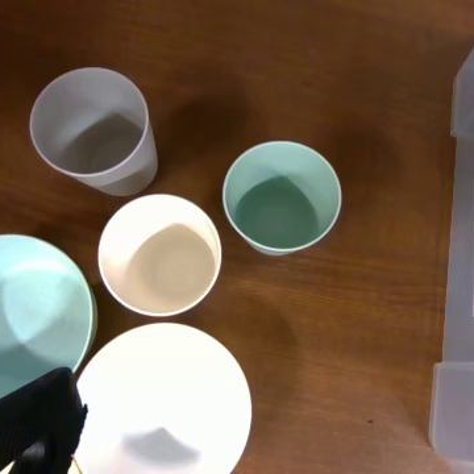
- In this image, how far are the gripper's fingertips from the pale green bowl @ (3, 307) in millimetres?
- 324 mm, roughly.
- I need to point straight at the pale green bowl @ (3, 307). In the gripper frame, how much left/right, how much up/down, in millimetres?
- Shift 223 mm to the left and 121 mm down.
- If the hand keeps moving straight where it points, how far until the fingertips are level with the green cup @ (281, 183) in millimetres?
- The green cup @ (281, 183): 267 mm.
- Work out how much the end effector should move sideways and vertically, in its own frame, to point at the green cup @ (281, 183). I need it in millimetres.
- The in-plane displacement from the gripper axis to the green cup @ (281, 183) amounts to 7 mm to the left and 43 mm down.
